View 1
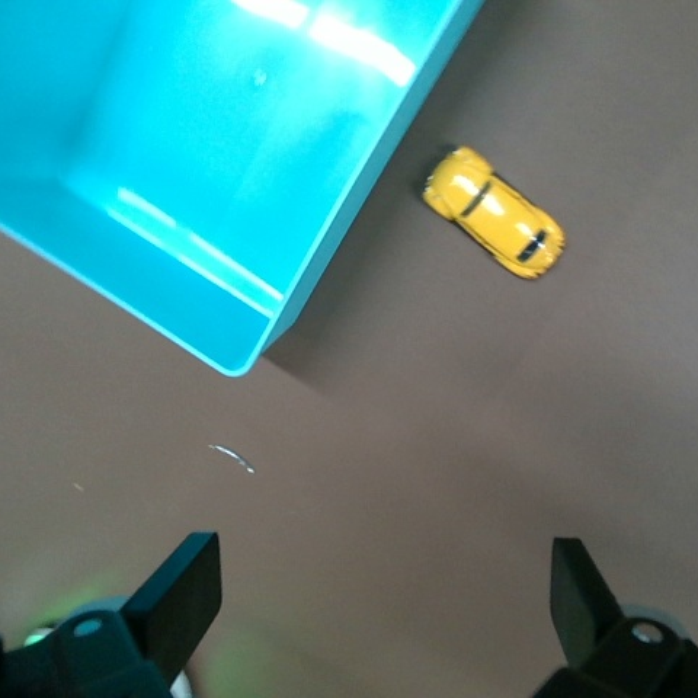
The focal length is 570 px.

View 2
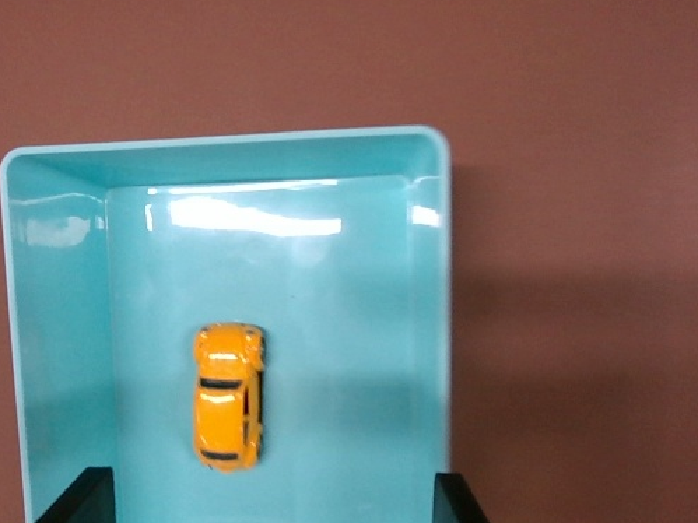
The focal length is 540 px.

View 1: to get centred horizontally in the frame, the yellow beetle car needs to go left.
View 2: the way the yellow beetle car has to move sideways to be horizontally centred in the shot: right.
